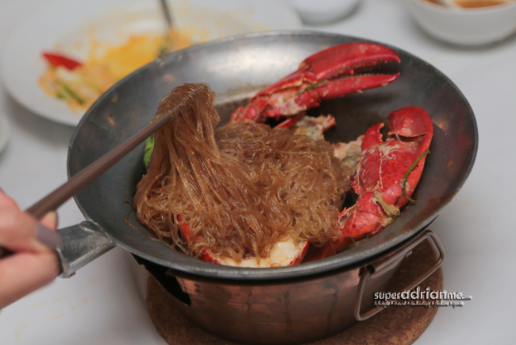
Query: Let me check the distance from the wooden chopstick at (92, 172) to the glass vermicelli noodle at (236, 182). Answer in centimetres.
Result: I'd say 11 cm.
Query: Let me check the distance from the green vegetable at (407, 175) to the red lobster claw at (320, 80). Answer in centimetres.
Result: I'd say 11 cm.
Query: Let me check the distance from the spot at pixel (223, 133) to the spot at pixel (125, 176). Answer in centimetres.
Result: I'd say 7 cm.
Query: Let me check the distance from the spot at pixel (402, 100) to the spot at pixel (63, 131). Answer in centimetres.
Result: I'd say 34 cm.
Query: How far does the glass vermicelli noodle lie from the point of view of this shot (centimetres)?
Result: Looks like 46 cm.
Query: Is the wooden chopstick at (92, 172) at a shallower depth than the red lobster claw at (320, 80)? True or false?
Result: True
Query: Does the spot at pixel (63, 131) appear deeper in the image than the green vegetable at (407, 175)? True or false?
Result: True
